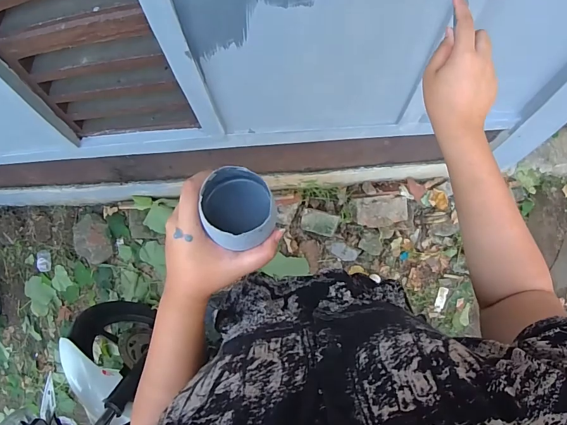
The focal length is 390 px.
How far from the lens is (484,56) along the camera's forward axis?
35.9 cm

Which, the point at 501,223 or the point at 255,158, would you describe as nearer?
the point at 501,223

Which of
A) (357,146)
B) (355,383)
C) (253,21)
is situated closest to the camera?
(355,383)

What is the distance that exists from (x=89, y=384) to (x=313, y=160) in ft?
3.143

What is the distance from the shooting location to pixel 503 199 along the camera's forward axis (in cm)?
37.9

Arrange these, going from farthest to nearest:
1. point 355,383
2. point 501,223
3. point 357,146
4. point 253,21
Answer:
1. point 357,146
2. point 253,21
3. point 501,223
4. point 355,383

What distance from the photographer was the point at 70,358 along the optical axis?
0.956 m

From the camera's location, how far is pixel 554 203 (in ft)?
4.780

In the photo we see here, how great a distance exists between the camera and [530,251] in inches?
15.02

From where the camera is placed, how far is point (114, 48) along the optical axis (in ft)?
2.119

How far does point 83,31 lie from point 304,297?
22.32 inches

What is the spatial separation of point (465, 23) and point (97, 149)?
920mm

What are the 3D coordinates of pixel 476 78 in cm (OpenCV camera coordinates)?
(20.4, -13.9, 35.9)

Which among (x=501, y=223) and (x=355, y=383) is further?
(x=501, y=223)

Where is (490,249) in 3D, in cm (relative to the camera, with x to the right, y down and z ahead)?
(22.7, 4.8, 38.9)

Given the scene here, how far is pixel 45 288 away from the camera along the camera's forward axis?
1477 mm

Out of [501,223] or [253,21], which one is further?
[253,21]

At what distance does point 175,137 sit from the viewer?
3.055 feet

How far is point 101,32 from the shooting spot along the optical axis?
0.575 meters

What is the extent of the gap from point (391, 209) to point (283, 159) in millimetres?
443

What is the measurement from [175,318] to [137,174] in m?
0.997

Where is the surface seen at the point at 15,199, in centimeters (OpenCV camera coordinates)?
(-117.9, 0.1, 140.6)

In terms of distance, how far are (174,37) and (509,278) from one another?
579 mm
